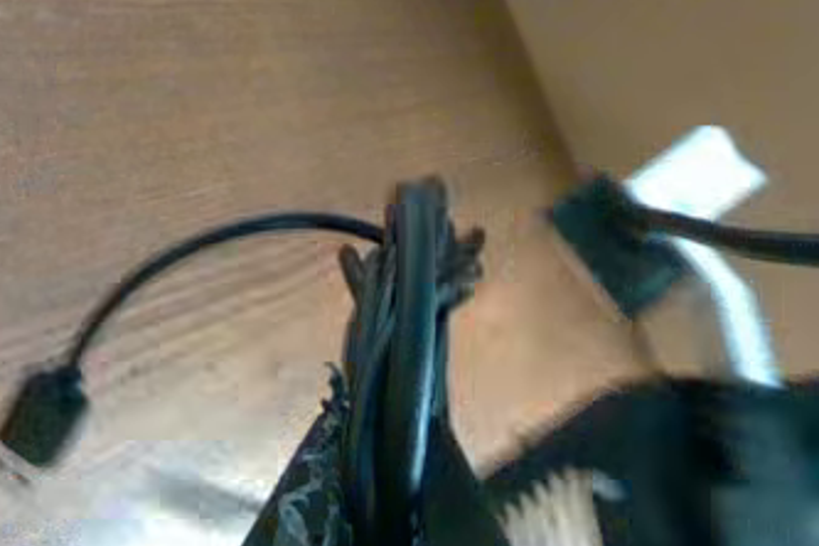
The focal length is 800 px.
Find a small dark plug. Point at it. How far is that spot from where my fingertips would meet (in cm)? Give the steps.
Where the fingertips would meet: at (389, 459), depth: about 9.5 cm
Small dark plug: at (47, 409), depth: about 30.8 cm
Ahead = object depth - fingertip depth = 30.8 - 9.5 = 21.3 cm
Right of the fingertips: about -13.4 cm
Down from the fingertips: about 5.6 cm
Total distance = sqrt(ahead^2 + right^2 + down^2) = sqrt(21.3^2 + (-13.4)^2 + 5.6^2) = 25.8 cm
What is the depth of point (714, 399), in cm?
19.8
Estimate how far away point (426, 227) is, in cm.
10.4
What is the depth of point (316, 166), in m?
0.512
